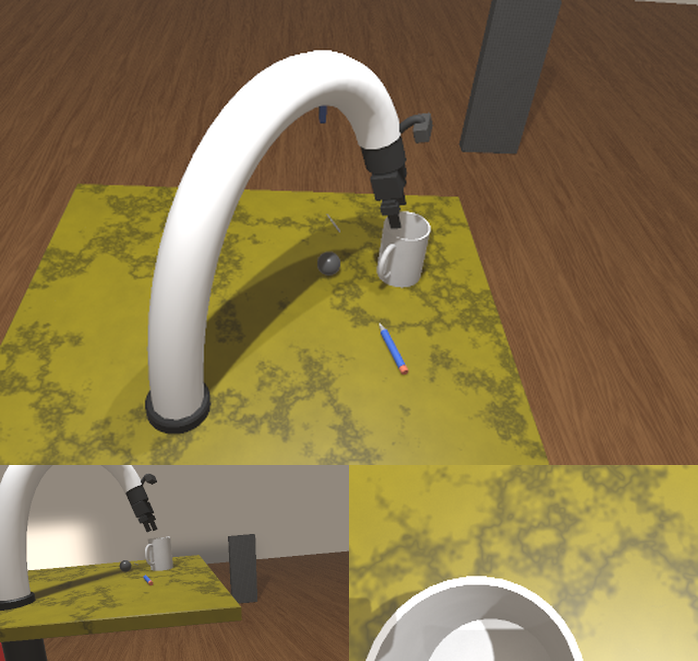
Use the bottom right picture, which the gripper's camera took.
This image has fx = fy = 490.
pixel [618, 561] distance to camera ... 31 cm.
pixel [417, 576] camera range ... 30 cm.
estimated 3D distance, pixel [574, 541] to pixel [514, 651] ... 8 cm.
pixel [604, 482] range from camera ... 32 cm.
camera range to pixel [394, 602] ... 30 cm.
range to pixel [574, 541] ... 31 cm.
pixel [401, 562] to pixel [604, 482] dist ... 14 cm.
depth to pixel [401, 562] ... 31 cm.
